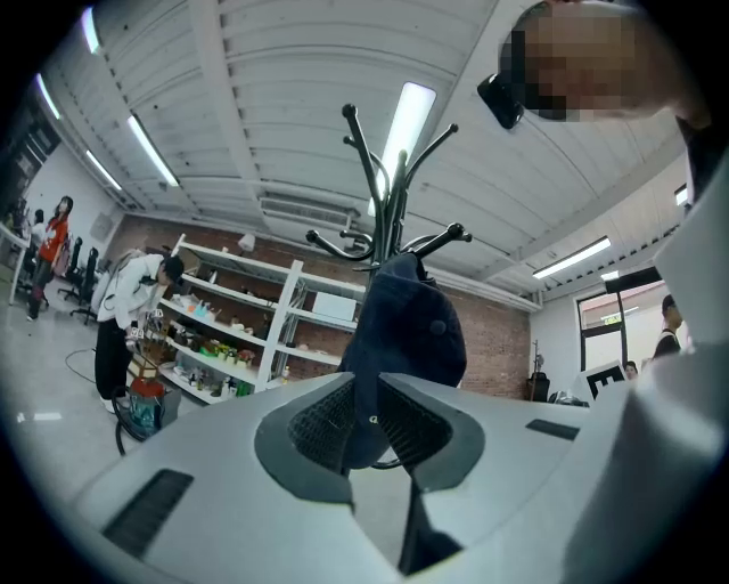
Say the depth of the spot at (449, 262). Give it in metres. Leave out the unit.
2.90
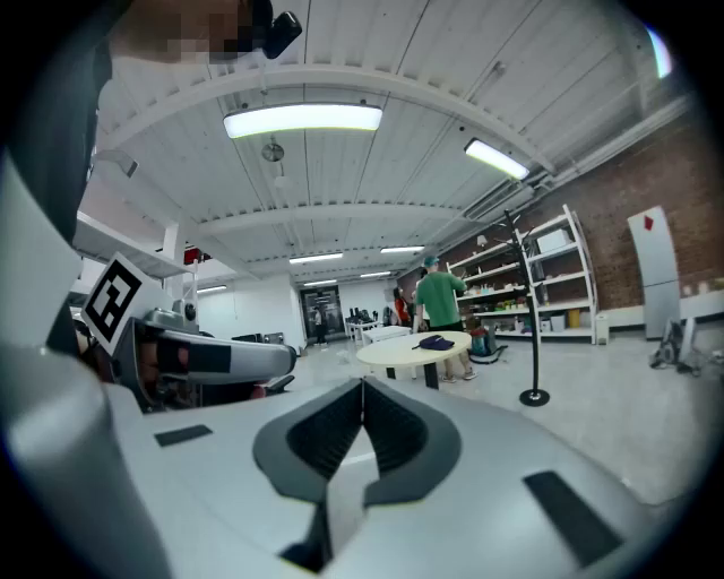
Say the depth of the cap at (436, 344). Give it in metres. Leave out the unit.
1.10
